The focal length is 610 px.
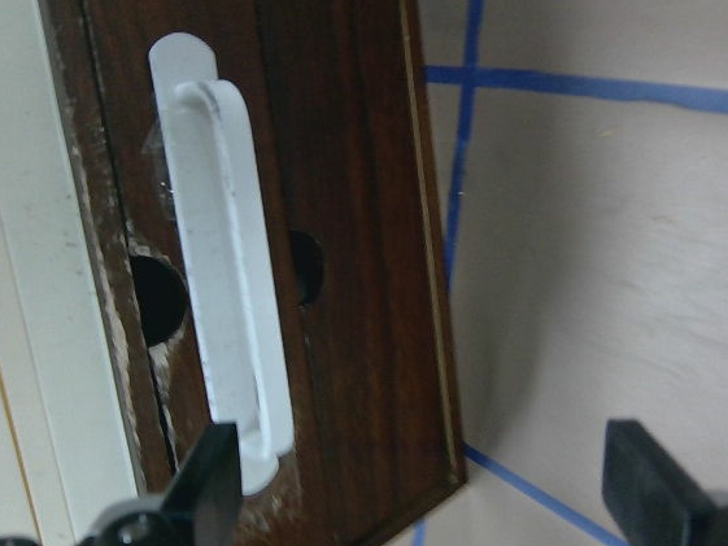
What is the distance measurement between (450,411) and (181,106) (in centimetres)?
24.6

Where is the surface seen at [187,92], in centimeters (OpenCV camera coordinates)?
(-7.1, -7.3, 24.7)

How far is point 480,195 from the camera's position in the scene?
13.95 inches

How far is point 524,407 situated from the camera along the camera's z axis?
0.365m

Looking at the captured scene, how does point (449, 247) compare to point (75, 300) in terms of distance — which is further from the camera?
point (449, 247)

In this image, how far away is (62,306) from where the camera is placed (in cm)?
23.8

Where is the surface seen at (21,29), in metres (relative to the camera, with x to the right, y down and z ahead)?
(-0.125, -0.089, 0.224)

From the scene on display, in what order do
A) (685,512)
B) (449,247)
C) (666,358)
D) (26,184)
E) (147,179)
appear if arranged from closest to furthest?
(685,512)
(26,184)
(147,179)
(666,358)
(449,247)

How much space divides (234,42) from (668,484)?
0.812 ft

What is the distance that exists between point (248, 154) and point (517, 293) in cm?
18.2

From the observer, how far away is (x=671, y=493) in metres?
0.109

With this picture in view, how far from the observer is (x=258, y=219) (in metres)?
0.249

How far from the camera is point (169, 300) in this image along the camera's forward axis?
0.261m

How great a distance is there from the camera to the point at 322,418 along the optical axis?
32.1 cm

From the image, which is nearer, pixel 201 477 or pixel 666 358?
pixel 201 477

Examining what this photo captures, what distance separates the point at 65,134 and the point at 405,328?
20.6 centimetres

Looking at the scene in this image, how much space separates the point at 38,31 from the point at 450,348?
274mm

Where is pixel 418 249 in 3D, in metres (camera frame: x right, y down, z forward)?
(0.033, -0.014, 0.365)

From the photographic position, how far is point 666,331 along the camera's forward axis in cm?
29.2

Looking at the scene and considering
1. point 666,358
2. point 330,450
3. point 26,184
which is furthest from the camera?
point 330,450

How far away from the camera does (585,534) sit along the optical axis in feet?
1.156

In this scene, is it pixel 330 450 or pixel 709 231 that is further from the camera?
pixel 330 450

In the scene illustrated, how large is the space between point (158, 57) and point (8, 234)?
0.091 metres
